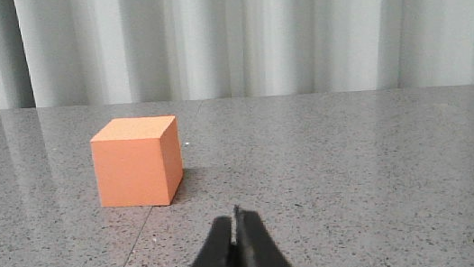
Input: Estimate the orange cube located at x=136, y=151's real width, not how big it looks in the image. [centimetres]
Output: 8.0 cm
